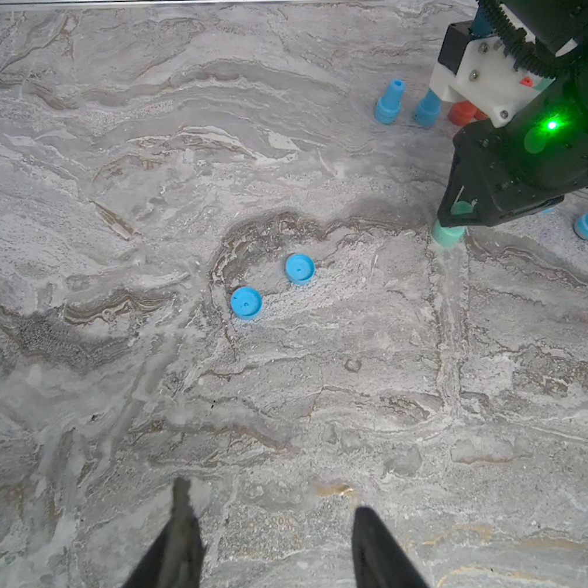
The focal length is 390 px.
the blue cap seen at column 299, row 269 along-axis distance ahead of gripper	26.6cm
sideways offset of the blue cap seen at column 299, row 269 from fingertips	2.1cm right
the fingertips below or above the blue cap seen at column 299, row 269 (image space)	below
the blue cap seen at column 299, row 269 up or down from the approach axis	down
